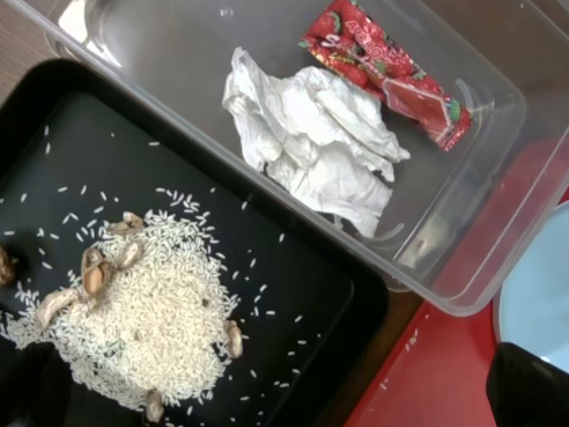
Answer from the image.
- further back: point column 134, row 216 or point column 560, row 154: point column 134, row 216
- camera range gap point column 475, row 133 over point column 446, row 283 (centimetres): 6
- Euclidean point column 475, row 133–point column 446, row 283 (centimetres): 13
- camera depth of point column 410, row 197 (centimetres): 33
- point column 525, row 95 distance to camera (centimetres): 34
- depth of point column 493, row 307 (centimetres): 35
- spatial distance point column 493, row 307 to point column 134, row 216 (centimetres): 29
